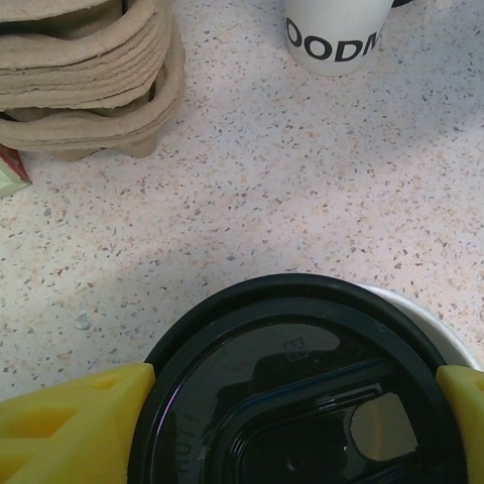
(1) Along the direction of approach, how far does the white cup lie ahead of the tips?
Solution: 20.5 cm.
(2) Sideways distance, fingertips to the white cup?
Solution: Close to 2.2 cm right.
(3) Determine the lateral and vertical displacement of the end effector required to align it with the lid at 296,378 in the tool frame.
Solution: The move is 0.0 cm right and 0.5 cm up.
